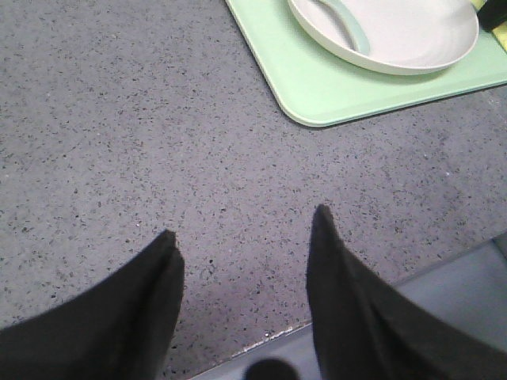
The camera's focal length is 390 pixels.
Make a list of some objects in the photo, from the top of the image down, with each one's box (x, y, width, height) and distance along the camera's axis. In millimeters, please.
white plate: [288, 0, 190, 75], 441 mm
green tray: [226, 0, 281, 127], 379 mm
light green utensil: [318, 0, 53, 55], 423 mm

